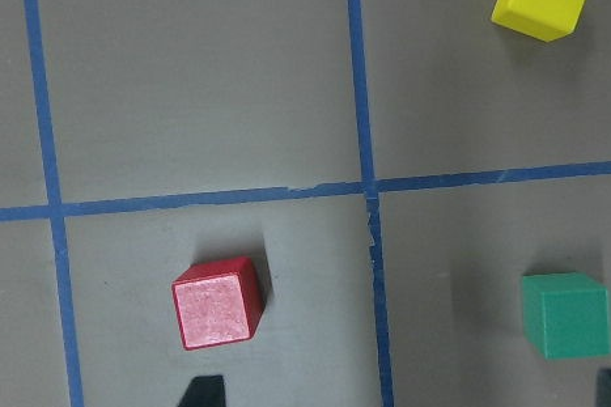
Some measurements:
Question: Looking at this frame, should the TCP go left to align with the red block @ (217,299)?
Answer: yes

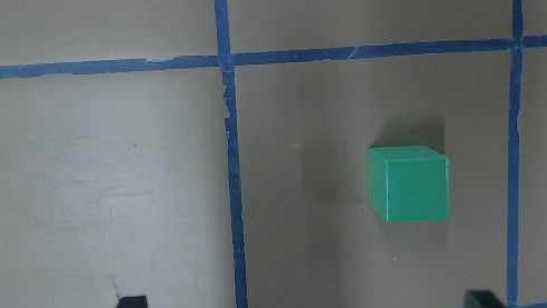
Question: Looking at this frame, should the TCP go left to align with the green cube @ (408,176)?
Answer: no

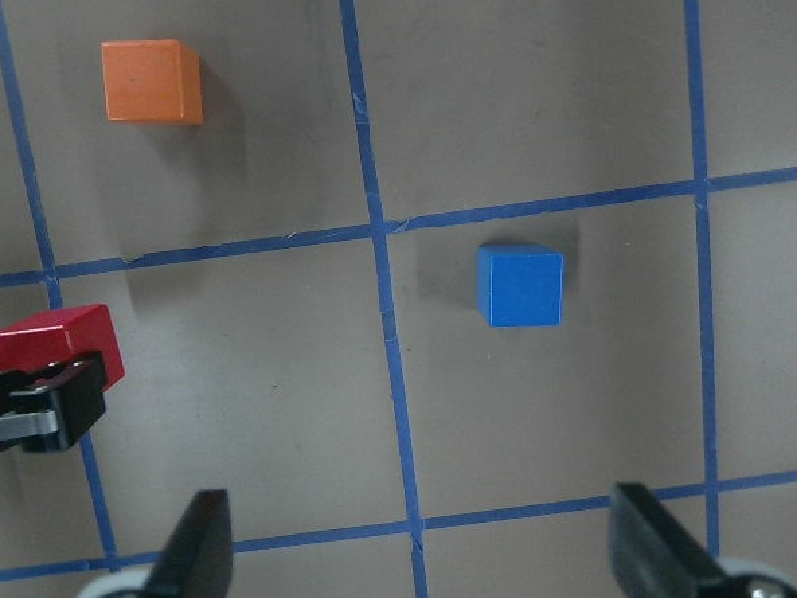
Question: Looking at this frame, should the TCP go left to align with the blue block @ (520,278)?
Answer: no

